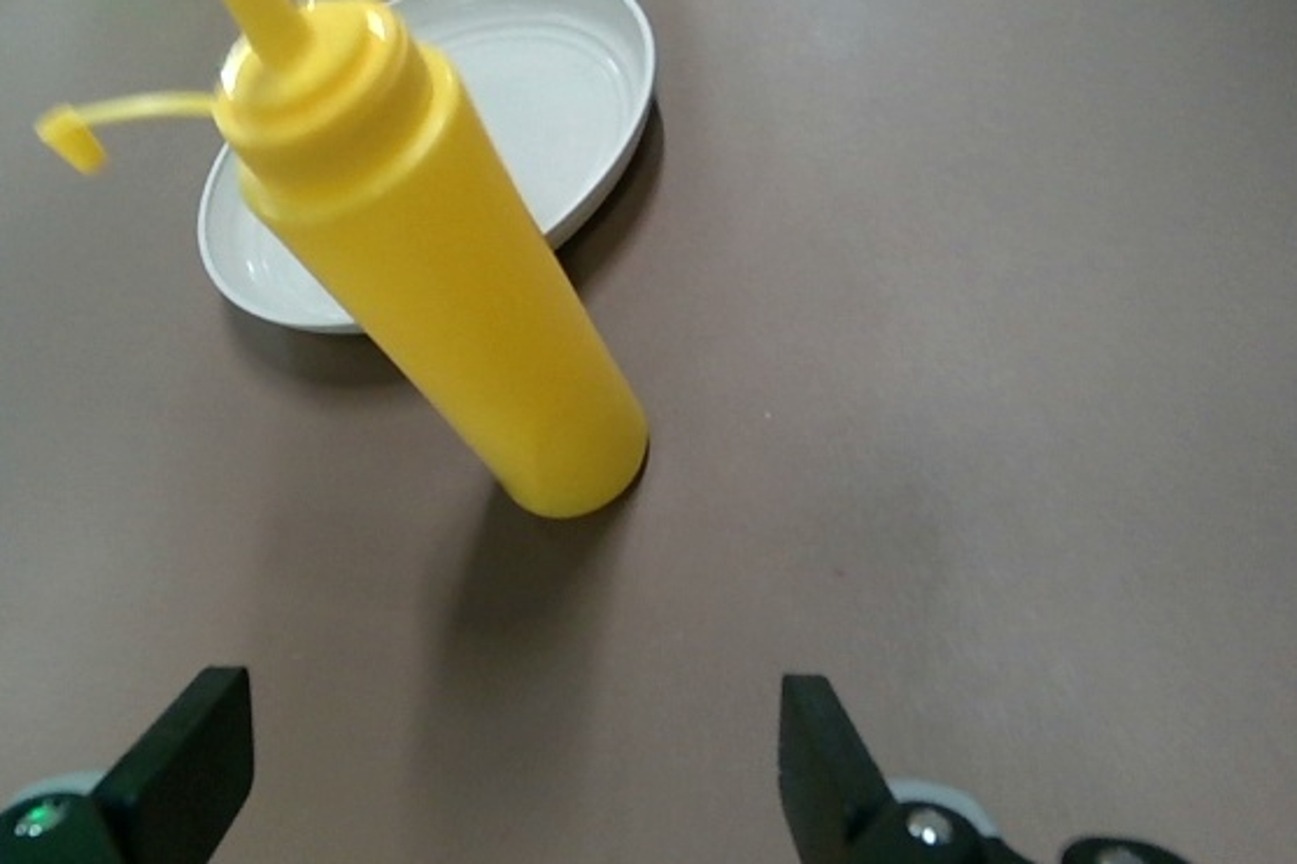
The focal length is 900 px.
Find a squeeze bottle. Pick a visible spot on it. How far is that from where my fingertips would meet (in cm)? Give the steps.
Where the fingertips would meet: pixel (524, 692), depth ≈ 16.4 cm
Squeeze bottle: pixel (373, 168), depth ≈ 15.8 cm
Forward = object depth − fingertip depth = 15.8 − 16.4 = -0.6 cm
Right of the fingertips ≈ -2.6 cm
Down from the fingertips ≈ -9.4 cm
Total distance = √(forward² + right² + down²) = √((-0.6)² + (-2.6)² + (-9.4)²) = 9.8 cm
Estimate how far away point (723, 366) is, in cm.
27.6
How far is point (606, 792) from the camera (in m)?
0.22
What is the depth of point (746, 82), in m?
0.34
